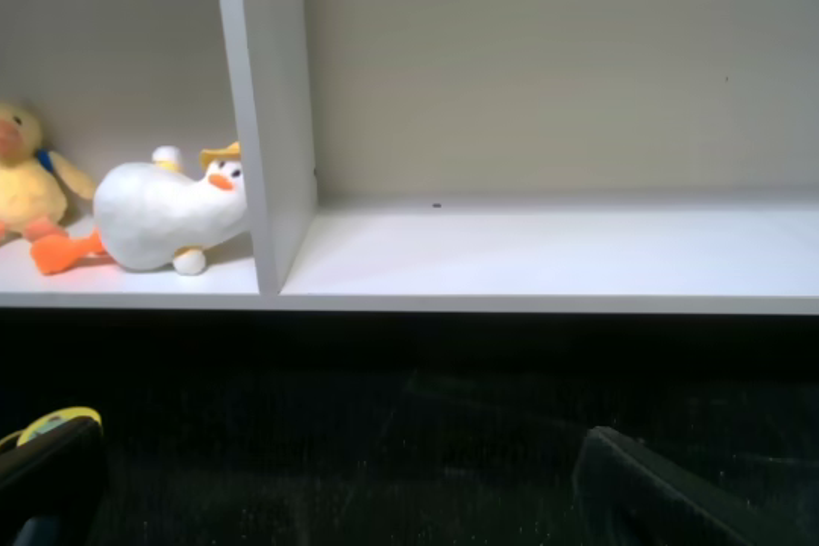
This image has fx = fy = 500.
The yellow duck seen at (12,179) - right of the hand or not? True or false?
false
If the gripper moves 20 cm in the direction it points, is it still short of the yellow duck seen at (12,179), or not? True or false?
true
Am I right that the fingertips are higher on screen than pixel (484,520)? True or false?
true
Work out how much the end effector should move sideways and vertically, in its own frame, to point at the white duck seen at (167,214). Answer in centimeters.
12.1 cm to the left and 4.6 cm down
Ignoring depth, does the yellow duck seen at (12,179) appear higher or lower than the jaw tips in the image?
higher
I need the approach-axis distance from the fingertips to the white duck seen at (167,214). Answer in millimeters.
237 mm
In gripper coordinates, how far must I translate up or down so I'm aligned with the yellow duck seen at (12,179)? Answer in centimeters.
4.8 cm down
